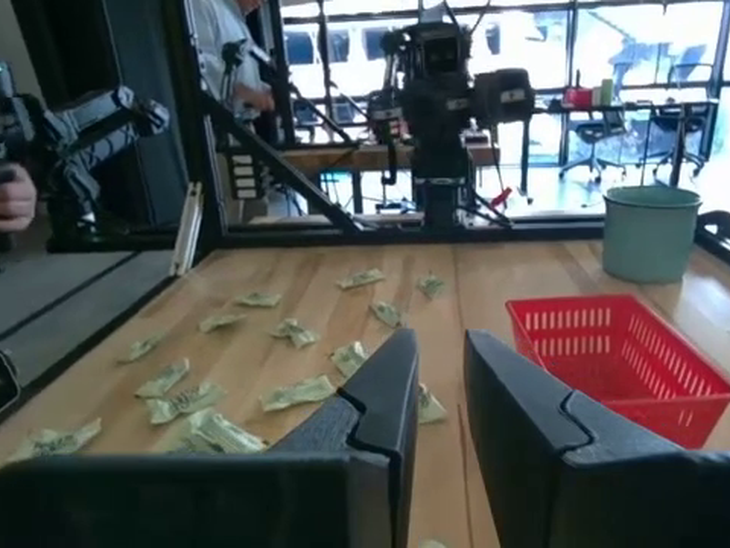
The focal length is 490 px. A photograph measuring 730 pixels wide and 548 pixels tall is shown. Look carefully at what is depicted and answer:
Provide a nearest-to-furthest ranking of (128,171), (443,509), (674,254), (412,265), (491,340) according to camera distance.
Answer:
(491,340), (443,509), (674,254), (412,265), (128,171)

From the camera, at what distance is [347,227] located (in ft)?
2.562

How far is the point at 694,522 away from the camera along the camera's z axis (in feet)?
0.114

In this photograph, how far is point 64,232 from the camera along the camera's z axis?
83.2 cm

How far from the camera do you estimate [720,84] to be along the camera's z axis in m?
3.628

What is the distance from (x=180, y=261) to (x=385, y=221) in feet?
1.046

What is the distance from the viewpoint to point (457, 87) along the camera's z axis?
548mm

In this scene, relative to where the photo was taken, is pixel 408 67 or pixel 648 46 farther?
pixel 648 46

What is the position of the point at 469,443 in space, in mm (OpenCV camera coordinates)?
(73, 118, 342)

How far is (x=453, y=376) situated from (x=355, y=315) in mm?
158

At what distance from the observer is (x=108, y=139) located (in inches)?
31.32

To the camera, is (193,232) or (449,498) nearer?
(449,498)

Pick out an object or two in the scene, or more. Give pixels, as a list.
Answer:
- windows (680,61)

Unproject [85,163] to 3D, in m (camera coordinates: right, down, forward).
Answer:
(-0.419, -0.167, 0.779)

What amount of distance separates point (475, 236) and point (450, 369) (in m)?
0.359

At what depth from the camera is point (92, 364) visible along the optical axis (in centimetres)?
48.8

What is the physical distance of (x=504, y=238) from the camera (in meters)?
0.744

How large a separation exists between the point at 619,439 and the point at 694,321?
511 mm
